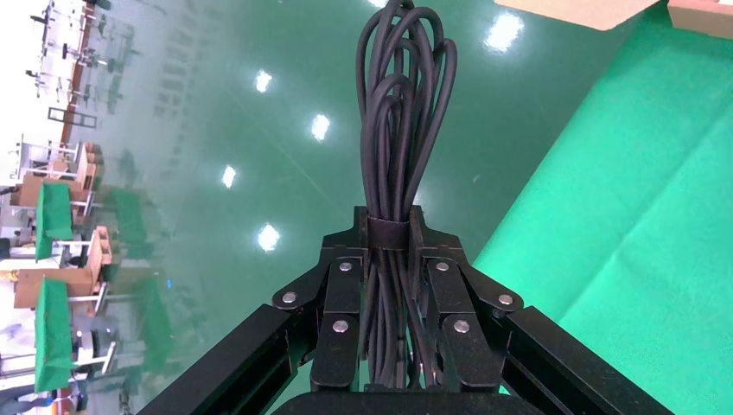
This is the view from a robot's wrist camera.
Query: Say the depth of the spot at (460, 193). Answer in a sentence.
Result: From the lens, the spot at (460, 193) is about 19.5 in away.
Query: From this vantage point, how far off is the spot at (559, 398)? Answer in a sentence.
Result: In this image, the depth of the spot at (559, 398) is roughly 3.5 in.
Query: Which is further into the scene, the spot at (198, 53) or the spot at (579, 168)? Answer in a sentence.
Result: Of the spot at (198, 53) and the spot at (579, 168), the one sitting further away is the spot at (198, 53).
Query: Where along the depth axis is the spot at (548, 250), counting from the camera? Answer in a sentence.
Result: The distance from the camera to the spot at (548, 250) comes out to 16.4 in.
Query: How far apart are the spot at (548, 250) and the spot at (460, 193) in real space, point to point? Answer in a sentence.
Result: Taking depth into account, the spot at (548, 250) and the spot at (460, 193) are 5.1 in apart.
